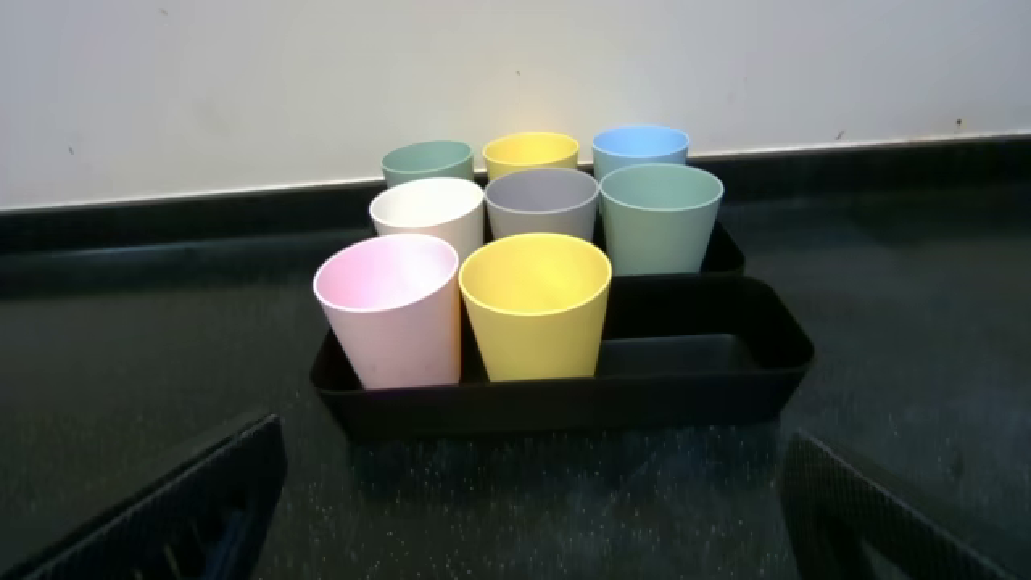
breadth of the pink cup at 384,284 (millimetres): 73
true distance the pink cup at 384,284 to the black tray at 706,347 (millimetres): 228
the yellow cup at 535,279_width (millimetres): 76
